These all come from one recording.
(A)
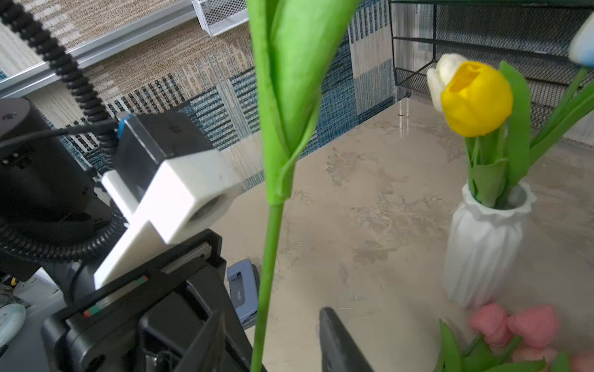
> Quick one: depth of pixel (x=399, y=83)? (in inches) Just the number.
26.3
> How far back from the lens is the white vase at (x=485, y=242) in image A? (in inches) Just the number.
10.4
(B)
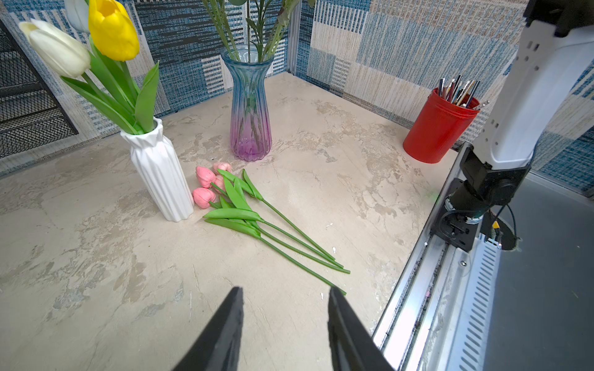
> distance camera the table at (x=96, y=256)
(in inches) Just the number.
13.6
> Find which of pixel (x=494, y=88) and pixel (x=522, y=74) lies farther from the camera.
pixel (x=494, y=88)
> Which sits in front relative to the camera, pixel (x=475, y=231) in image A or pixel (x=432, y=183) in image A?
pixel (x=475, y=231) in image A
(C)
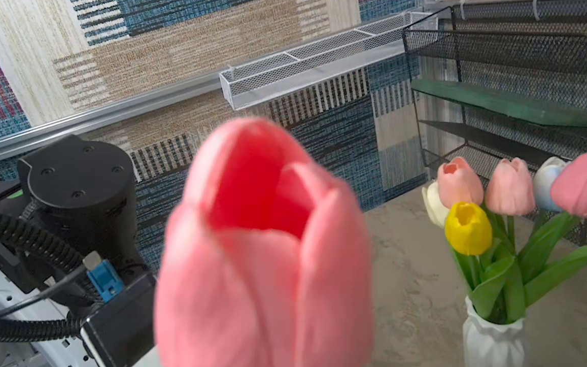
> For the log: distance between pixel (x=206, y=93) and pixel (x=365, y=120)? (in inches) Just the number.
15.1
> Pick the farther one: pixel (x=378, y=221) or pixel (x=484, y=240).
pixel (x=378, y=221)
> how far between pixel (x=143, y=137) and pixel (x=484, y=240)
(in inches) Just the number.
23.4
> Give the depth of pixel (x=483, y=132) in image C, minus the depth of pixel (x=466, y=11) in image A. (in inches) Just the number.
7.8
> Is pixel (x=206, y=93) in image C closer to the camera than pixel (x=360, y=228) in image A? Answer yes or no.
no
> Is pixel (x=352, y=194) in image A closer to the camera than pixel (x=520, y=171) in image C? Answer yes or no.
no
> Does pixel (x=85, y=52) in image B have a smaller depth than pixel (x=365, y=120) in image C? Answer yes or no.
yes
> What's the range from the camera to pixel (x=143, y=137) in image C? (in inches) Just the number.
25.7
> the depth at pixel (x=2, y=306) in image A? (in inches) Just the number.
21.4
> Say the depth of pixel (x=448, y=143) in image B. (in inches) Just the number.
21.0
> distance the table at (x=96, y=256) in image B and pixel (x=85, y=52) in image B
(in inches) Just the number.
12.1
